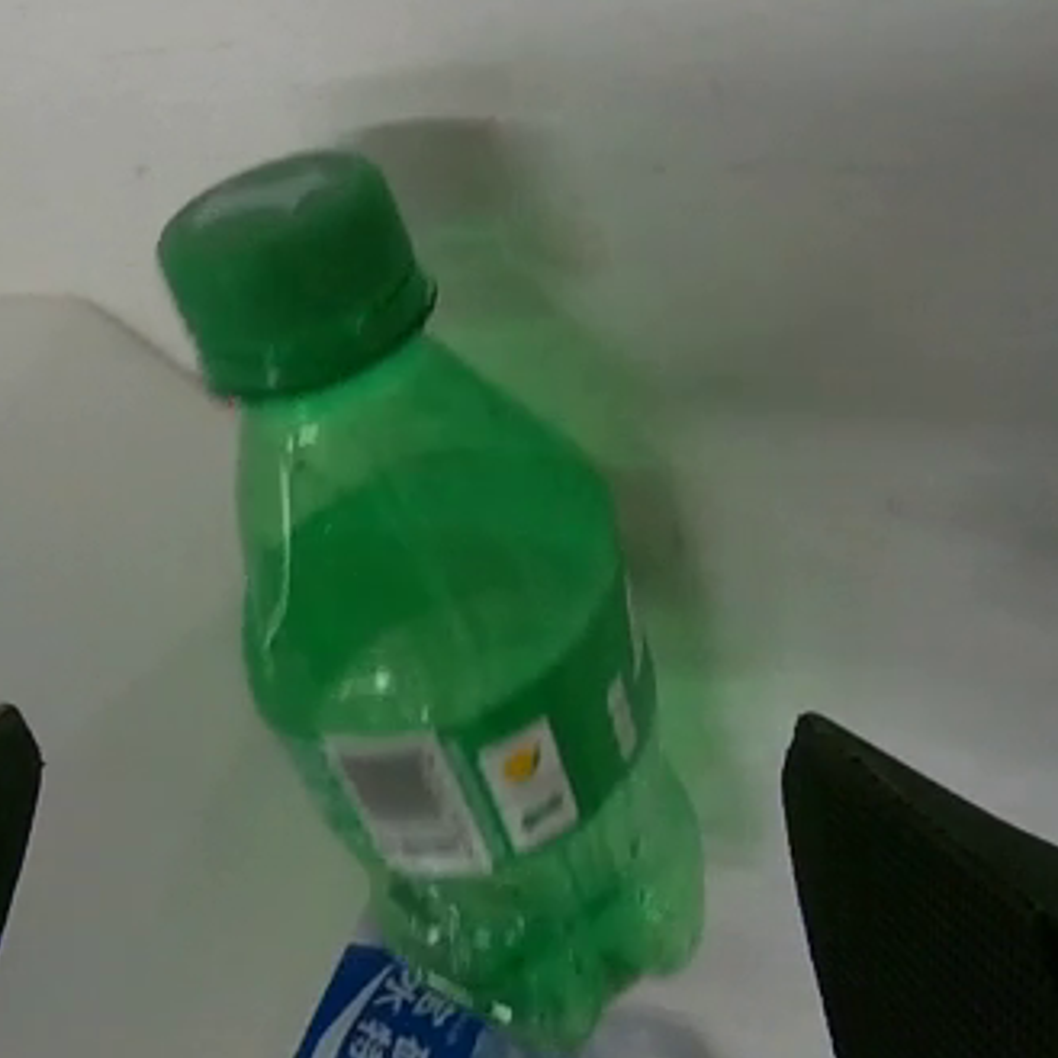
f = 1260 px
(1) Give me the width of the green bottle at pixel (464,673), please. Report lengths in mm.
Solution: around 56 mm
